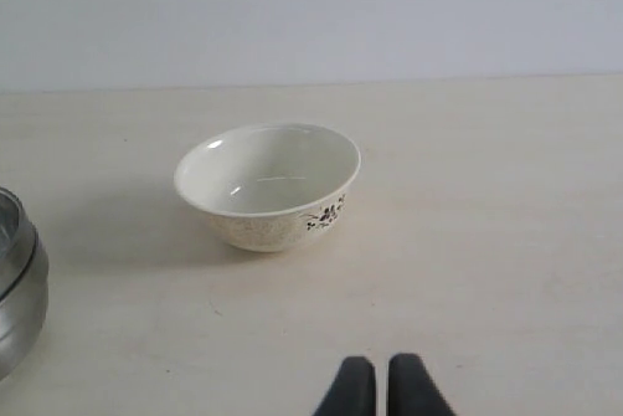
If the steel bowl seen at x=11, y=232 were picked up and set down at the white bowl seen at x=268, y=185, it would have traveled across the image to the right.
Pushing the steel bowl seen at x=11, y=232 to the white bowl seen at x=268, y=185 moves it, in depth from the camera, farther
